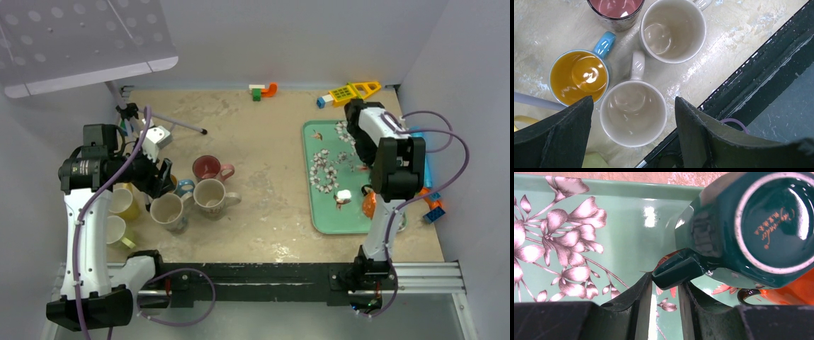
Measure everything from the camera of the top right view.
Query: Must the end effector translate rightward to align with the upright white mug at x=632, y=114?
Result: No
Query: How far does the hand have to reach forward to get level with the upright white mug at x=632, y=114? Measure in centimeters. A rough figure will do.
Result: About 10 cm
